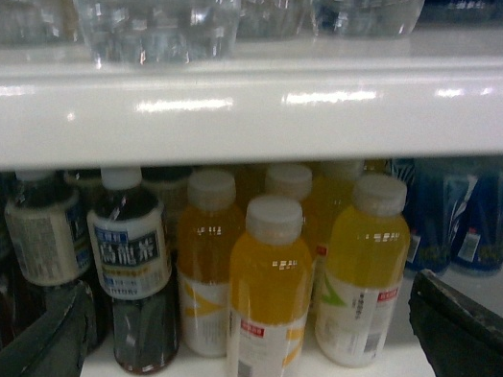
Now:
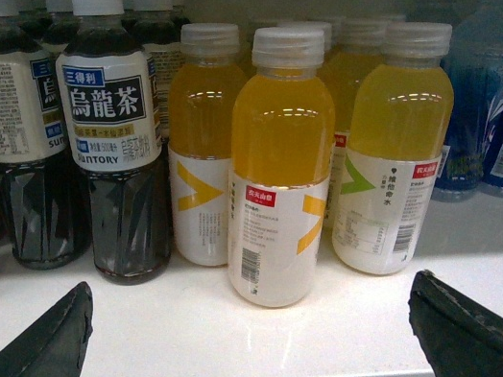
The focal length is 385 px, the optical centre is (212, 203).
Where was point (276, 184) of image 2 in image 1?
[264, 322]
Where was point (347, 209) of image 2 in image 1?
[326, 316]
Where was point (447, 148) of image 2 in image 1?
[418, 238]
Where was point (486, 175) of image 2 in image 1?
[453, 257]
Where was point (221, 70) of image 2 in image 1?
[221, 216]
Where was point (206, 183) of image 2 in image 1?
[209, 300]
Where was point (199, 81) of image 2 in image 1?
[202, 222]
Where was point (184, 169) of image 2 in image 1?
[190, 288]
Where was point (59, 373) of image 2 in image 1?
on the gripper
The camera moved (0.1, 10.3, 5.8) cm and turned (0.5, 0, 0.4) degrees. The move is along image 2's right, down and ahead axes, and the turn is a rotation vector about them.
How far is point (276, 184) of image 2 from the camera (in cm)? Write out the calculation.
In image 1: (264, 322)
Lens distortion: small
With the camera's turn undone = (264, 322) rotated by (-0.5, 0, -0.4) degrees = (265, 325)
Parallax in y = 325 - 184 = 141 px
Pixels from centre = 325 - 203 = 122 px
Depth = (focal length × move down - pixels from centre × move ahead) / parallax = (385 × 10.3 - 122 × 5.8) / 141 = (3965.5 - 707.6) / 141 = 3257.9 / 141 = 23.1 cm
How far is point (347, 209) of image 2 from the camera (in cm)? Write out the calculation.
In image 1: (326, 316)
Lens distortion: small
With the camera's turn undone = (326, 316) rotated by (-0.5, 0, -0.4) degrees = (327, 319)
Parallax in y = 319 - 209 = 110 px
Pixels from centre = 319 - 203 = 116 px
Depth = (focal length × move down - pixels from centre × move ahead) / parallax = (385 × 10.3 - 116 × 5.8) / 110 = (3965.5 - 672.8) / 110 = 3292.7 / 110 = 29.9 cm
